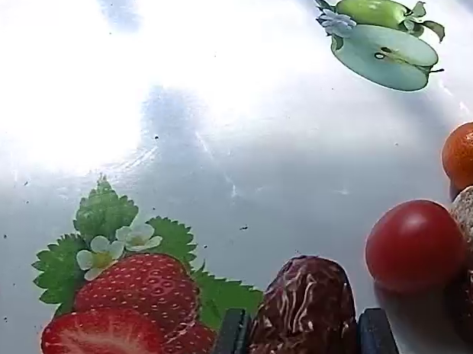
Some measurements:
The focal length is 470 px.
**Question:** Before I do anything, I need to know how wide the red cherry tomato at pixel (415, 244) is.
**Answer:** Around 3.1 cm

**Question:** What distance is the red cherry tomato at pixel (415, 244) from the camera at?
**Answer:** Around 13.9 cm

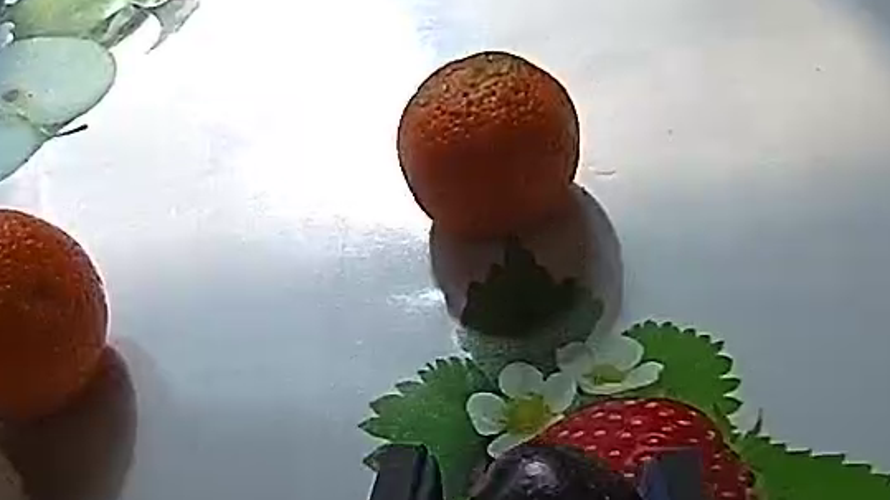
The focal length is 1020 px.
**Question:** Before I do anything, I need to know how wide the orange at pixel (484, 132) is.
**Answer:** Around 3.1 cm

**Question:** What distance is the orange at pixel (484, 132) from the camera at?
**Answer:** Around 16.4 cm

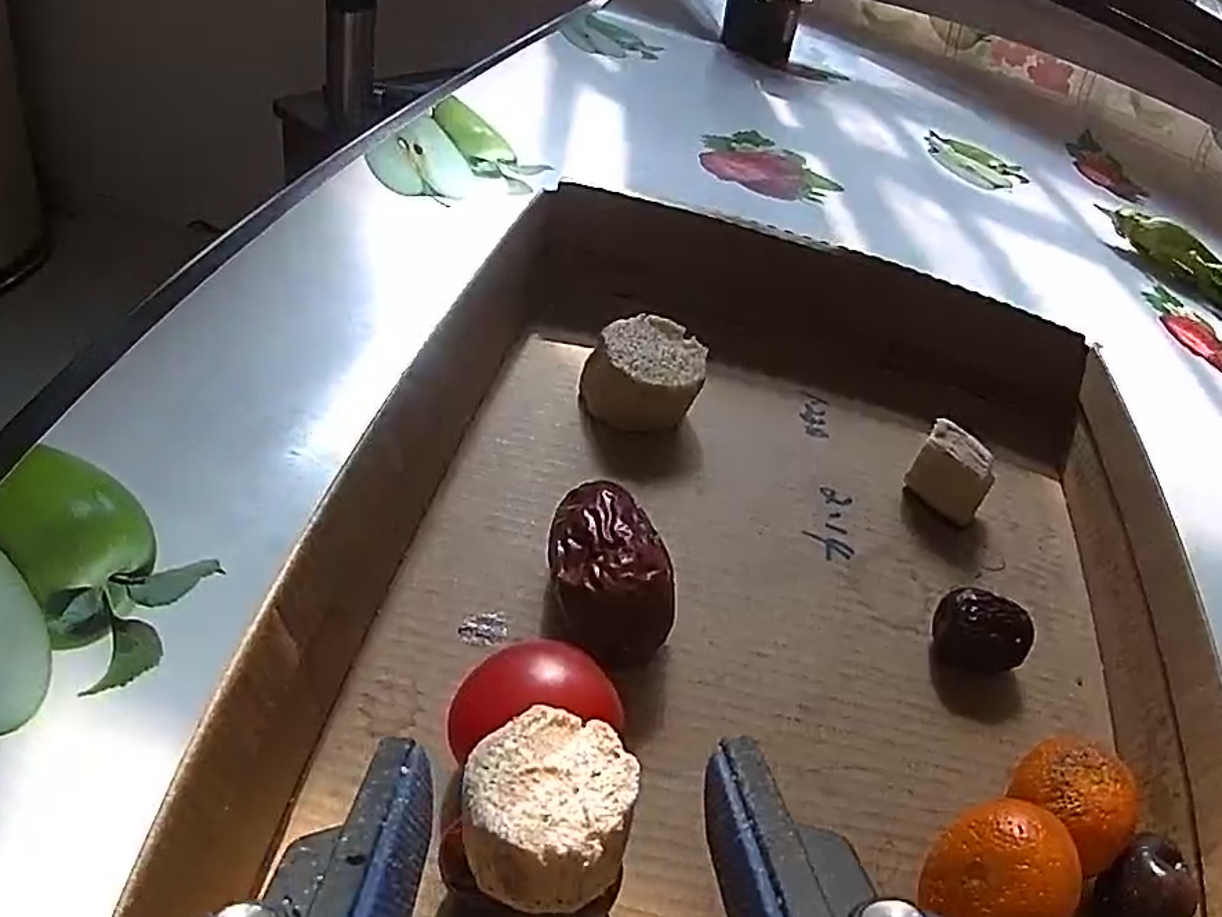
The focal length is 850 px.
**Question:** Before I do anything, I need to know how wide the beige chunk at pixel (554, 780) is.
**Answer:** Around 2.5 cm

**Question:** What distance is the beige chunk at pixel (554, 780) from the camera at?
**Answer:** Around 12.6 cm

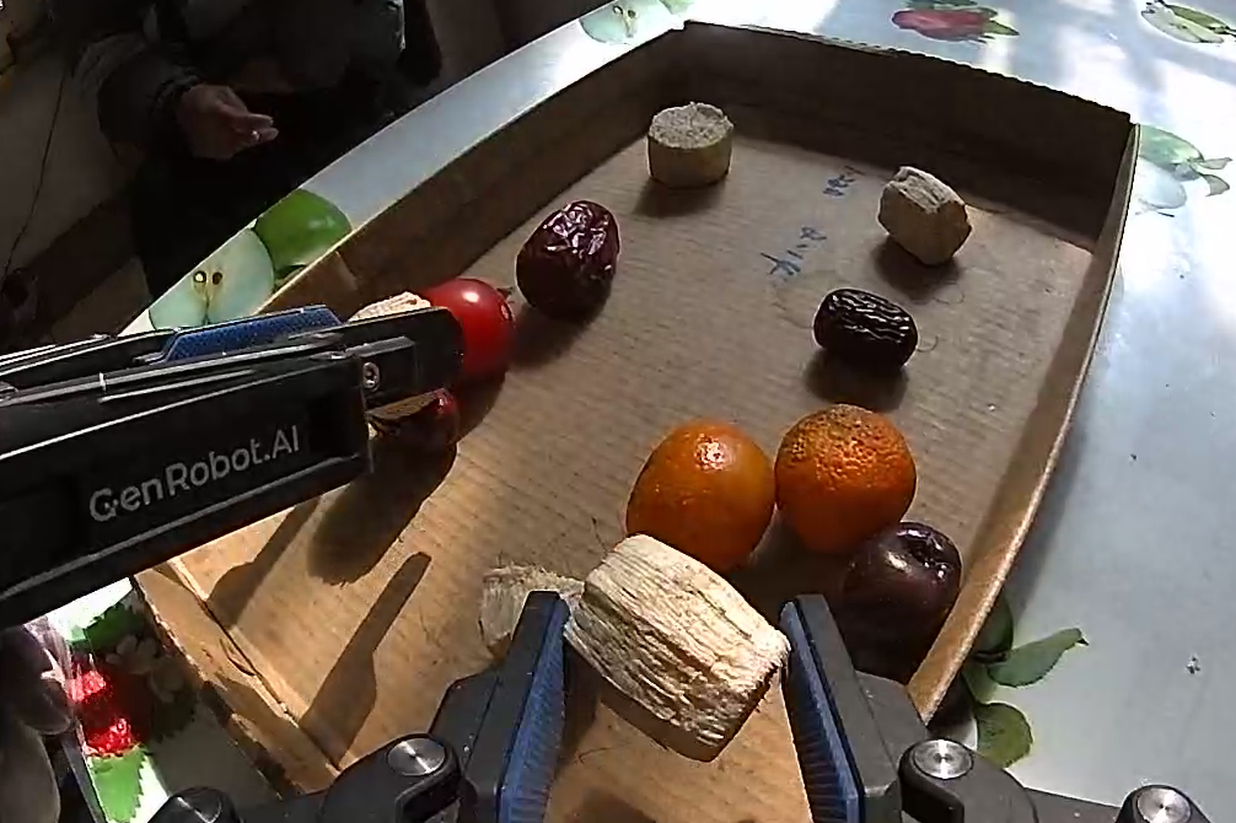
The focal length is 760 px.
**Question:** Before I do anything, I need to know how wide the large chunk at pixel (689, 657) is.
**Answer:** Around 3.1 cm

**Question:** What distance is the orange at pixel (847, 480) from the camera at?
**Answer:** Around 14.8 cm

